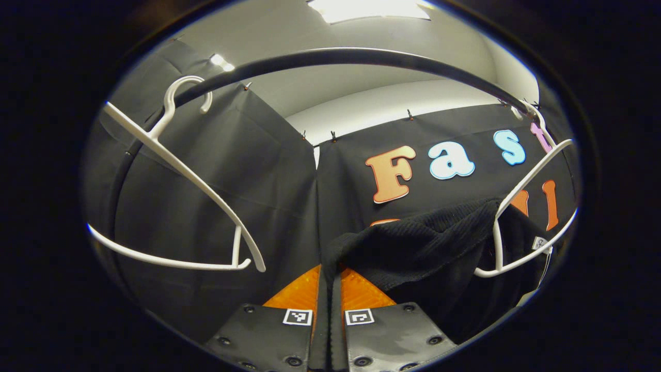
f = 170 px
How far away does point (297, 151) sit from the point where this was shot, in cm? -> 99.5 cm.
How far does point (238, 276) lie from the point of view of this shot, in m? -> 0.408 m.
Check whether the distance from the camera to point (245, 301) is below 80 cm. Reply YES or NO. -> YES.
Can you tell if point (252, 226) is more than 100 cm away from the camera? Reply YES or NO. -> NO.
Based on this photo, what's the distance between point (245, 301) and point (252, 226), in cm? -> 32.7 cm.
